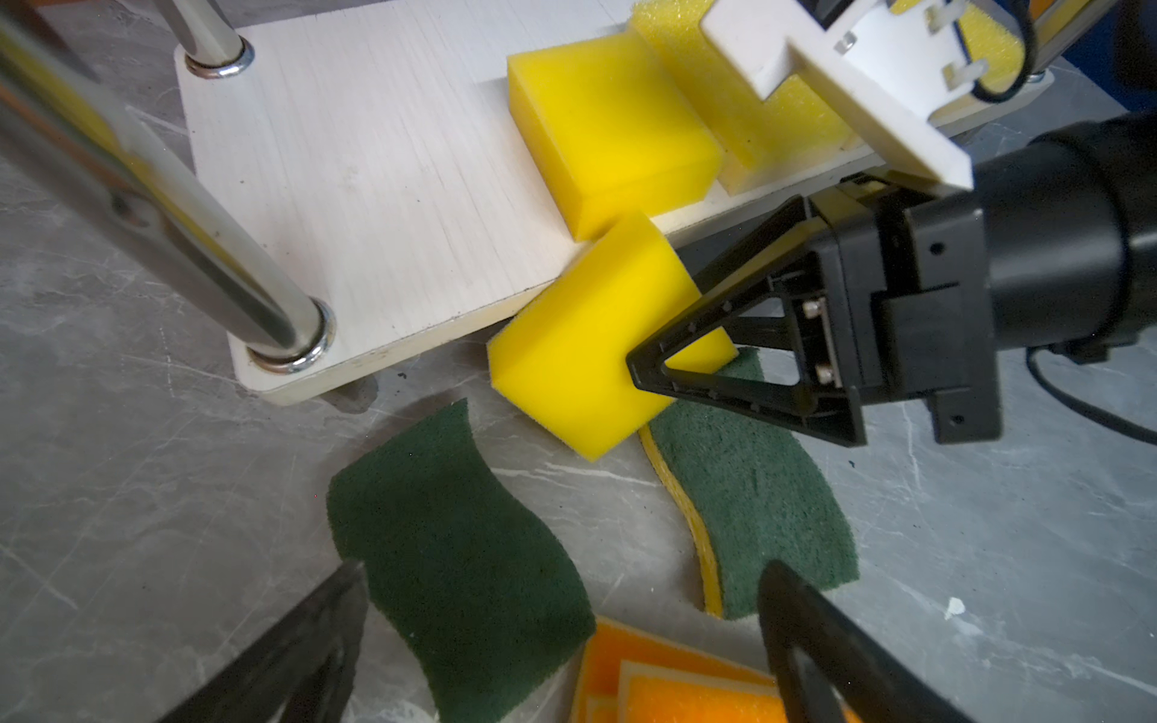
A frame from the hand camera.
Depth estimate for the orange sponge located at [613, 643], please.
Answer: roughly 16.6 centimeters
